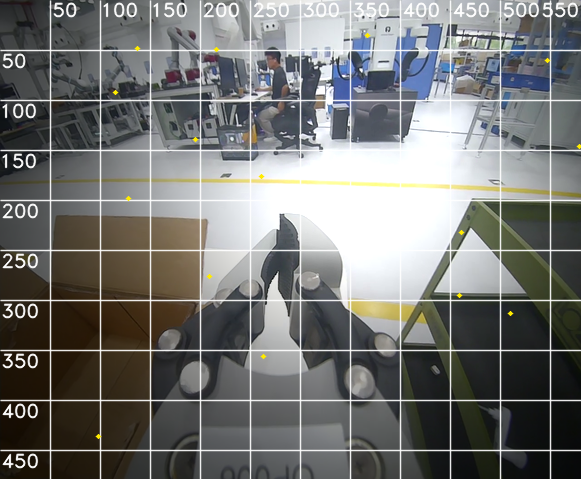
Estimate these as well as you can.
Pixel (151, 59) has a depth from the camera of 4.73 metres.
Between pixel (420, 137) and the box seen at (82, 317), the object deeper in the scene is pixel (420, 137).
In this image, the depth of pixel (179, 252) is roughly 0.32 metres.
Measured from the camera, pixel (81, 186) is 2.71 metres away.
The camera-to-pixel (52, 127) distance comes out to 3.47 metres.
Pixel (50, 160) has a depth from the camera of 3.77 metres.
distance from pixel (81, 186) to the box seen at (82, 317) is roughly 3.26 metres
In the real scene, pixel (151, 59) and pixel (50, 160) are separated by 3.09 metres, point to point.
